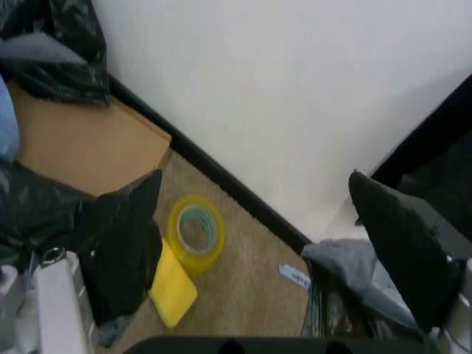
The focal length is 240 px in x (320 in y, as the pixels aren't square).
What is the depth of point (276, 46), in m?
0.40
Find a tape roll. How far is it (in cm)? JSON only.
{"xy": [194, 208], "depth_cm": 52.1}
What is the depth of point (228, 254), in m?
0.55
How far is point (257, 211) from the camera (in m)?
0.60
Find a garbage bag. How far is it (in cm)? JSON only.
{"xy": [53, 47], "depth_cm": 40.3}
